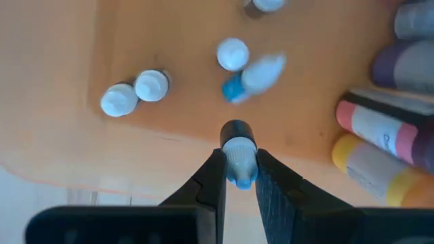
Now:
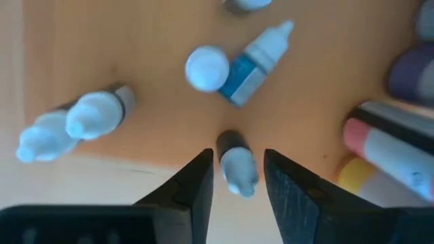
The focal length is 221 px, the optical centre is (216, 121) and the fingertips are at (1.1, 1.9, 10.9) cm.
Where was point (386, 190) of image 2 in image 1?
[368, 156]
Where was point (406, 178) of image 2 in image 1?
[381, 141]
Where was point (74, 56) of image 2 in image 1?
[129, 45]
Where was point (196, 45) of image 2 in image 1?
[222, 38]
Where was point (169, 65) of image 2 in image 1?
[200, 54]
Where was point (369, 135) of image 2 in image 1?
[355, 112]
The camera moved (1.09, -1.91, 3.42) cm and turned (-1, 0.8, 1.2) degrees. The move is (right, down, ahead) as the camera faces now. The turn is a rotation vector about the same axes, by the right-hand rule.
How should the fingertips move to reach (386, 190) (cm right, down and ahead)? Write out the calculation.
Same point in image 1: (368, 156)
Lens distortion: small
Corrected for the turn = (368, 156) rotated by (1, -0.8, -1.2) degrees = (364, 149)
Shift in y = 149 - 190 = -41 px
Pixels from centre = 149 - 121 = 28 px
Depth = (focal length * move down - pixels from centre * move ahead) / shift = (221 * (-1.91) - 28 * 3.42) / (-41) = (-422.11 - 95.76) / (-41) = -517.87 / (-41) = 12.6 cm
Right of the camera = (x - centre x) * depth / focal length = (386 - 216) * 12.6 / 221 = 9.7 cm
Down from the camera = (y - centre y) * depth / focal length = (190 - 121) * 12.6 / 221 = 3.9 cm
Offset = (right, down, depth) - fingertips = (9.7, 3.9, 12.6) - (1.1, 1.9, 10.9) = (8.6, 2.0, 1.7) cm
Between the fingers? no
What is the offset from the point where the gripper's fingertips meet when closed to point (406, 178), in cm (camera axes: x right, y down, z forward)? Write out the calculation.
Same point in image 1: (381, 141)
Lens distortion: small
Corrected for the turn = (381, 141) rotated by (1, -0.8, -1.2) degrees = (376, 134)
Shift in y = 134 - 178 = -44 px
Pixels from centre = 134 - 121 = 13 px
Depth = (focal length * move down - pixels from centre * move ahead) / shift = (221 * (-1.91) - 13 * 3.42) / (-44) = (-422.11 - 44.46) / (-44) = -466.57 / (-44) = 10.6 cm
Right of the camera ~ 9.3 cm
Down from the camera ~ 2.8 cm
Offset = (right, down, depth) - fingertips = (9.3, 2.8, 10.6) - (1.1, 1.9, 10.9) = (8.2, 0.9, -0.3) cm
Between the fingers? no
